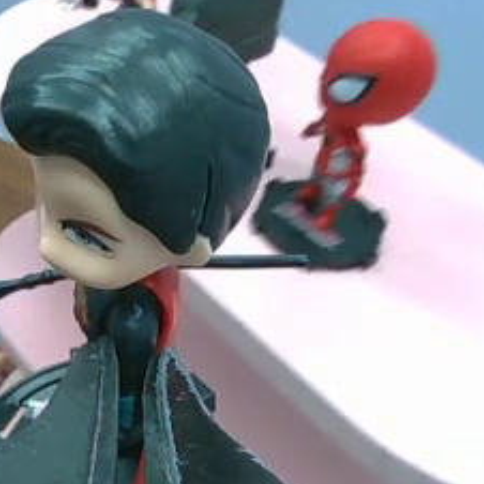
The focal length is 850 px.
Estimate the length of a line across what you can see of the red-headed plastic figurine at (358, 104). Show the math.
True span ≈ 9.7 cm
Opposite edges: (308, 258), (387, 20)
Span in pixels = √((387 − 308)² + (258 − 20)²) = 251 px
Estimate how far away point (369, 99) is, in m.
0.304
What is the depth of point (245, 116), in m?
0.130
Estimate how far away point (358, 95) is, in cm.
30.5
